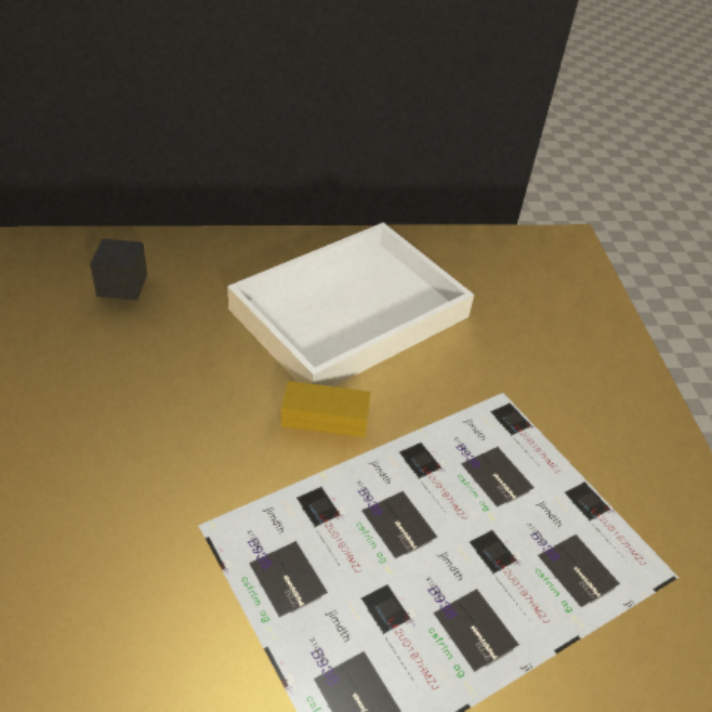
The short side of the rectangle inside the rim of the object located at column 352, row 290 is 12.7 centimetres.
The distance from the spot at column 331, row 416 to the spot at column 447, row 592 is 16.9 centimetres.
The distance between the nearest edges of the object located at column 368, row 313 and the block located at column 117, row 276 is 9.0 centimetres.
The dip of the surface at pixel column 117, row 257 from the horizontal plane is 0 degrees.
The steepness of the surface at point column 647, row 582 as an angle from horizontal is 0 degrees.
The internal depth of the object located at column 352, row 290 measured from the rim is 2.3 centimetres.
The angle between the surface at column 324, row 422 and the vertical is 1 degree.
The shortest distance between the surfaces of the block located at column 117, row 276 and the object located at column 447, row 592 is 26.3 centimetres.
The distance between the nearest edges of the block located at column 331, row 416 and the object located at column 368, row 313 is 0.5 centimetres.
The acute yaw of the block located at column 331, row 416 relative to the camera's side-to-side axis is 6 degrees.
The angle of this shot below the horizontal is 45 degrees.
